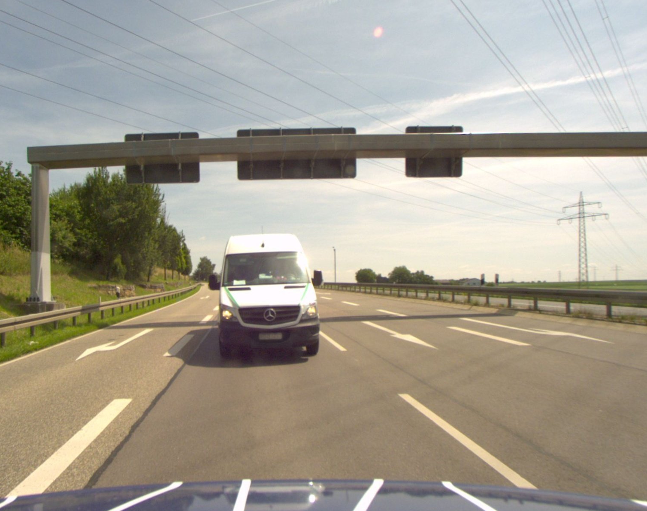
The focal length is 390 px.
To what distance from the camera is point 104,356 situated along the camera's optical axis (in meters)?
7.92

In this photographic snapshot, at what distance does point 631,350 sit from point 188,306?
66.2 ft

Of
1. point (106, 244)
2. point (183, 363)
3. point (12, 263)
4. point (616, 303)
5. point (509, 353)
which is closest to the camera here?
point (183, 363)

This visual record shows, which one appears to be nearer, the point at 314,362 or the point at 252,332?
the point at 252,332

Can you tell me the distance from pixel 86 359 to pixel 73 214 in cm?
1975

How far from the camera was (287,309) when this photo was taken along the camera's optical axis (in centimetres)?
702

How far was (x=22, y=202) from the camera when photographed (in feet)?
63.0

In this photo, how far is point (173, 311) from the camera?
19305 millimetres

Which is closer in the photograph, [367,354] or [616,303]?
[367,354]

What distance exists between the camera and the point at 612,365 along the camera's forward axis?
24.8 ft

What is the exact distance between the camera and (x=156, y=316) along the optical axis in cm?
1689

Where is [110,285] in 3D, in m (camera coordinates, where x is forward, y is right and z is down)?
(21.91, -13.14, 1.77)

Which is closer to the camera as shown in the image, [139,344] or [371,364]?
[371,364]

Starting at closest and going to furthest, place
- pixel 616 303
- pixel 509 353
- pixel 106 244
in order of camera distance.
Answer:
1. pixel 509 353
2. pixel 616 303
3. pixel 106 244

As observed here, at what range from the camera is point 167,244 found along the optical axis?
34.9 m

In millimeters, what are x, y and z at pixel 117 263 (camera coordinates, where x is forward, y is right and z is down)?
(27496, -15836, 508)

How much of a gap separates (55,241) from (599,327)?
2442 centimetres

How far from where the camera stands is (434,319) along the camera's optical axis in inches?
578

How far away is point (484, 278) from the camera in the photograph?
17.2 metres

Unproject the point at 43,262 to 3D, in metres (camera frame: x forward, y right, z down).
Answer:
(12.97, -10.53, 0.20)

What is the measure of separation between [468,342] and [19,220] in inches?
864

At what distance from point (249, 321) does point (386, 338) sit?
4878 mm

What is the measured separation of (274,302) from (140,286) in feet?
93.7
